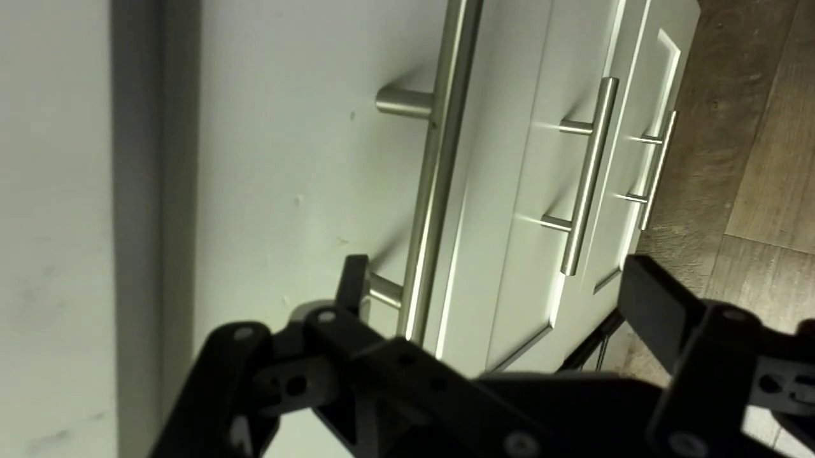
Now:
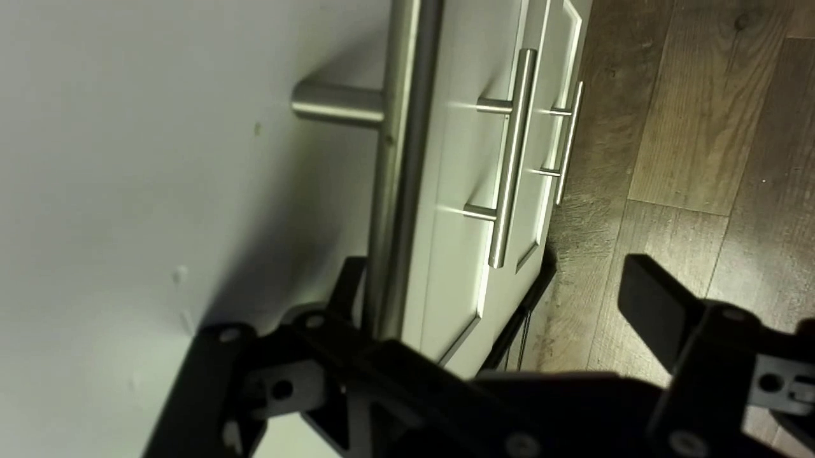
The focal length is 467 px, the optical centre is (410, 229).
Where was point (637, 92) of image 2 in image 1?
[741, 125]
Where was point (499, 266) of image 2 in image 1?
[571, 274]
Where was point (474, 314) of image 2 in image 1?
[546, 323]
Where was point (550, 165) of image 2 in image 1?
[638, 192]
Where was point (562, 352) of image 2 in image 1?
hidden
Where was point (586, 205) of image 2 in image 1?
[678, 237]
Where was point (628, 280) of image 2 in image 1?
on the gripper
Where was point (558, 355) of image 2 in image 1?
hidden
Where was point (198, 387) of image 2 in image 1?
on the gripper
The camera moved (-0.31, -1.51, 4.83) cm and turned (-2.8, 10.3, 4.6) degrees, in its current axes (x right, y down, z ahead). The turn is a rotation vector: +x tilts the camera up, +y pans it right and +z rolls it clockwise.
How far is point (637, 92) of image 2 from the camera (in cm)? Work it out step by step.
Match in image 1: (741, 125)
Lens distortion: small
With the camera's turn undone = (741, 125) rotated by (2.8, -10.3, -4.6) degrees = (622, 91)
Shift in x = 622 − 637 = -15 px
Pixels from centre = 622 − 410 = 212 px
Depth = (focal length × move right − pixels from centre × move ahead) / shift = (467 × (-0.31) − 212 × 4.83) / (-15) = (-144.77 − 1023.96) / (-15) = -1168.73 / (-15) = 77.9 cm
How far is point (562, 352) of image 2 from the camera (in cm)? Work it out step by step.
Match in image 1: hidden, so can't triangulate
Estimated depth ≈ 90.6 cm
